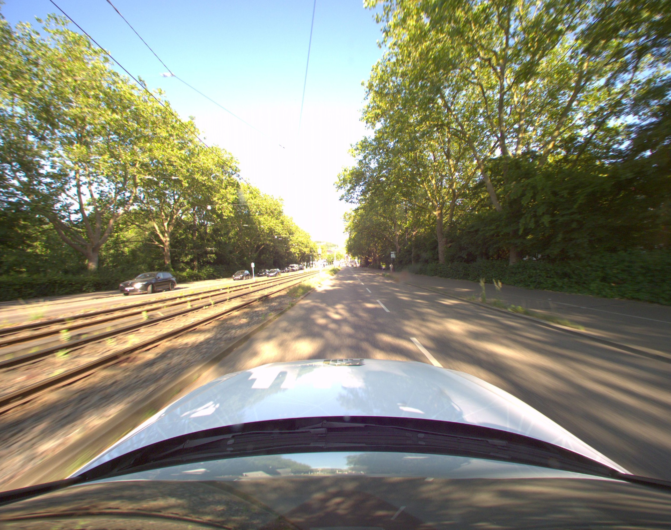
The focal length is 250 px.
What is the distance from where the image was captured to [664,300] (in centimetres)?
754

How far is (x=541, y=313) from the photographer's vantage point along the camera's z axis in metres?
7.17

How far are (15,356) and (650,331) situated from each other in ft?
39.5

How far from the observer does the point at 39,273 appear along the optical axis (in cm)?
1777

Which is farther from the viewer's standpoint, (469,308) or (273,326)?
(469,308)

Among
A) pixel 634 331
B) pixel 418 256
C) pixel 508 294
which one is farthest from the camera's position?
pixel 418 256

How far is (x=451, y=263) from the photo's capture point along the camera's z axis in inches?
867

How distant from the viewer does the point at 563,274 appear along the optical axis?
38.6 feet

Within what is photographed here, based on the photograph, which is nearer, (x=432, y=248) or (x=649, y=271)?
(x=649, y=271)

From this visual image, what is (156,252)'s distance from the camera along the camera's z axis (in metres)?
30.8

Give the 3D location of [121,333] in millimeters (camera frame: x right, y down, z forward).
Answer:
(-5136, 1612, 5887)

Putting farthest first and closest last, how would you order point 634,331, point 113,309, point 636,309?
1. point 113,309
2. point 636,309
3. point 634,331

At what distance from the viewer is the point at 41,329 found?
270 inches

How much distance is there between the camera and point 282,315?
26.0ft

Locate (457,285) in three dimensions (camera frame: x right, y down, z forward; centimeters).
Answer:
(786, 143, 1675)

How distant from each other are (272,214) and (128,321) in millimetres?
49508

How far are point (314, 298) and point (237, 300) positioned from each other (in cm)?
374

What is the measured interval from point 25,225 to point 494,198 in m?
31.5

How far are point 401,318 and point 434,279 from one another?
17.5m

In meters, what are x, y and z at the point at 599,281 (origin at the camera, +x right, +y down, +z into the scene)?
(10.16, 0.70, 9.86)

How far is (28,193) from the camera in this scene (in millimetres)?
19219

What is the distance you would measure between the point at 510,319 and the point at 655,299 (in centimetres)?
497

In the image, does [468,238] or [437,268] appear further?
[437,268]
